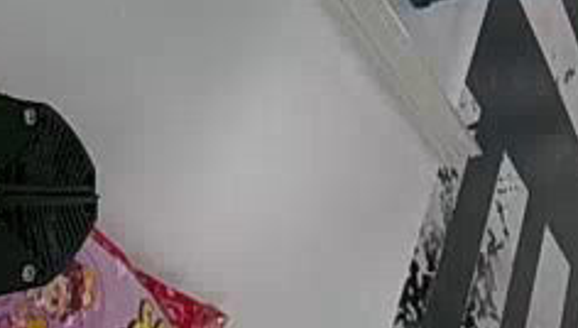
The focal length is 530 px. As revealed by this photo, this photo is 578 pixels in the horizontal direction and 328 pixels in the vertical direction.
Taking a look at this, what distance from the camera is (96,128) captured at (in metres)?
0.30

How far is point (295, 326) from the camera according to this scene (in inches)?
16.18

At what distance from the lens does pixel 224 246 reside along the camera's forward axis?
14.20 inches

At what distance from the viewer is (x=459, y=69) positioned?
0.64 meters

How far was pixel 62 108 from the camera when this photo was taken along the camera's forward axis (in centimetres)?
28.1

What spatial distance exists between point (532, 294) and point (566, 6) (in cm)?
190.8

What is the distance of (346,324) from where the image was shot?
460 mm

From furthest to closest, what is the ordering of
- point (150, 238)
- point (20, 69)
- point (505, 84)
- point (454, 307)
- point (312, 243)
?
point (505, 84)
point (454, 307)
point (312, 243)
point (150, 238)
point (20, 69)

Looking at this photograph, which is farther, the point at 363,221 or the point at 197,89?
the point at 363,221

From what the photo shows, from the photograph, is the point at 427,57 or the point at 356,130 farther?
the point at 427,57

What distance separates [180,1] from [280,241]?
18.5 centimetres

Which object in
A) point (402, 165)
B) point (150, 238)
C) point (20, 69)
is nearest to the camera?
point (20, 69)

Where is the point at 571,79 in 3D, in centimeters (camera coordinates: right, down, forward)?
(183.9, -54.7, 358.9)

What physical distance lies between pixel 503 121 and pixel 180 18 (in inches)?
103.23

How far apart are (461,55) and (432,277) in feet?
5.32

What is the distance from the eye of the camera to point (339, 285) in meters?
0.46

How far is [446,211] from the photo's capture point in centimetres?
223.1

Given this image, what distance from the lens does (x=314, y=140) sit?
44.0 cm

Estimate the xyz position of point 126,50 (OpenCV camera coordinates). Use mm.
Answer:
(-97, -67, 313)

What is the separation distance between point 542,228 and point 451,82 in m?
2.80

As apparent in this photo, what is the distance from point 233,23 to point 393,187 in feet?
0.78

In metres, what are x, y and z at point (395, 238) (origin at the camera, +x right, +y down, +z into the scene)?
(0.104, 0.074, 0.526)

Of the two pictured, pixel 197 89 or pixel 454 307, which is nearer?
pixel 197 89
